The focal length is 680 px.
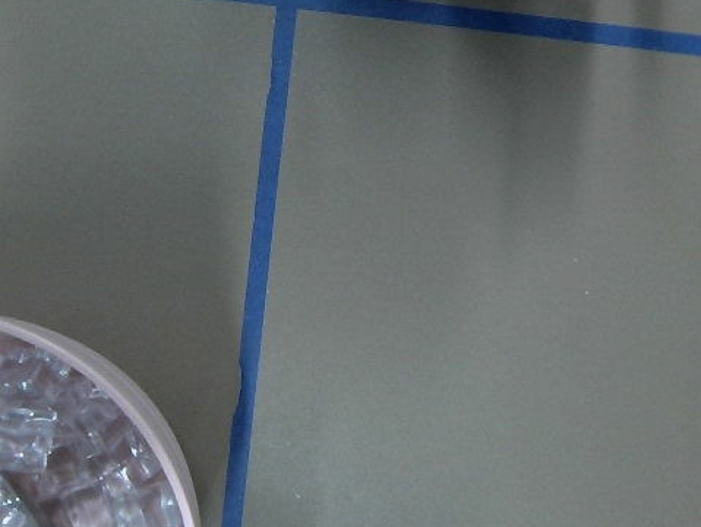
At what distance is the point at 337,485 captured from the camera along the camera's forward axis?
13.48 inches

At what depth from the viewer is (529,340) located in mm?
340

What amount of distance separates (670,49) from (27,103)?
316 mm

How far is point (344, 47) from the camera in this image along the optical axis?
32.9 cm

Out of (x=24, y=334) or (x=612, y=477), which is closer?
(x=24, y=334)

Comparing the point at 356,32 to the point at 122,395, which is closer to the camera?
the point at 122,395

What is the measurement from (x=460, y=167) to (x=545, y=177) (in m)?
0.04

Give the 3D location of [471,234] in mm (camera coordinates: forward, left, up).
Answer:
(336, -60, 14)

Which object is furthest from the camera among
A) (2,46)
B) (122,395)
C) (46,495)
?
(2,46)

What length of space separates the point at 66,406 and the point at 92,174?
111mm

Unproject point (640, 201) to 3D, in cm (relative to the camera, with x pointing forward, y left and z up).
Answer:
(33.6, -14.4, 3.1)

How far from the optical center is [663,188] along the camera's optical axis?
336mm

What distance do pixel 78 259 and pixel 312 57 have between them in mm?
152

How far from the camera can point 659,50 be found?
0.33m

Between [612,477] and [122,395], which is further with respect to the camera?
[612,477]

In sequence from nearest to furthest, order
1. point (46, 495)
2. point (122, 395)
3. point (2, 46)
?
point (122, 395)
point (46, 495)
point (2, 46)

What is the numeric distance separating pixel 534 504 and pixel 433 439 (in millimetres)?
62

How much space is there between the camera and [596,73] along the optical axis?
0.33 m

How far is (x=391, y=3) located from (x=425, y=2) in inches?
0.65

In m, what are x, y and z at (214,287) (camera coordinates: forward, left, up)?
(0.335, 0.067, -0.012)

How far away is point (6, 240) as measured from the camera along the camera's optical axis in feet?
1.09

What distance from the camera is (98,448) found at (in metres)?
0.31

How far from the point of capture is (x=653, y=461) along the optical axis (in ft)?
1.13
